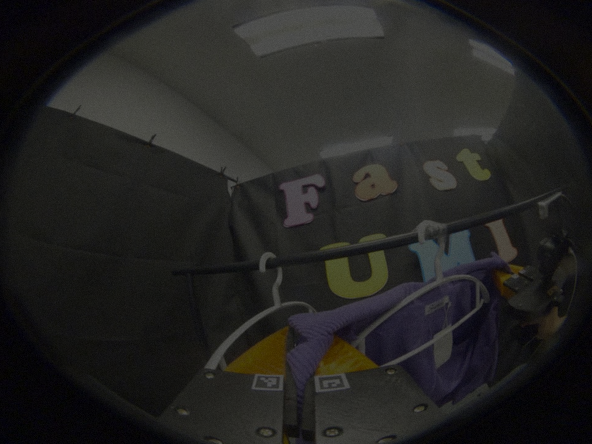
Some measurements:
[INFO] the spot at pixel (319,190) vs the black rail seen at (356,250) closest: the black rail seen at (356,250)
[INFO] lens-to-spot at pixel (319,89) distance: 168.3 centimetres
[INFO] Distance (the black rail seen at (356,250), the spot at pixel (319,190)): 91.7 centimetres
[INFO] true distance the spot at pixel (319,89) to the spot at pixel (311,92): 10.7 centimetres
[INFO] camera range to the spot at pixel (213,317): 87.2 centimetres
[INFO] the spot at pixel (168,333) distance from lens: 61.3 centimetres
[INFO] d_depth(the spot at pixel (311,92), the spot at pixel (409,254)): 95.2 centimetres
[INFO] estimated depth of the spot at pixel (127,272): 56.9 centimetres
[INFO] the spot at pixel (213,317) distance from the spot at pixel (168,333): 29.0 centimetres
